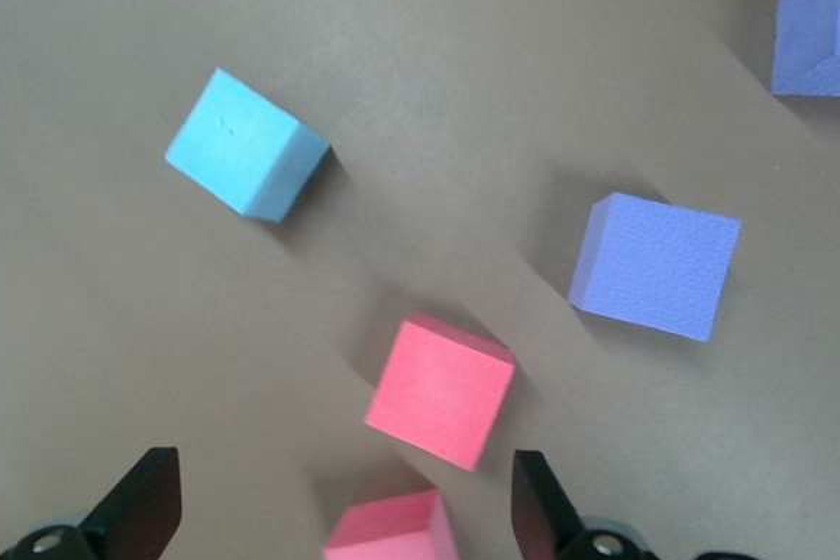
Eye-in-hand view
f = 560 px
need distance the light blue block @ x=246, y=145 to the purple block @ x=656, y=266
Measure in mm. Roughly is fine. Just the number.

223

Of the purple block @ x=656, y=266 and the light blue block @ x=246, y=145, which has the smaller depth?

purple block

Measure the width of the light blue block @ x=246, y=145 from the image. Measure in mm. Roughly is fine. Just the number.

80

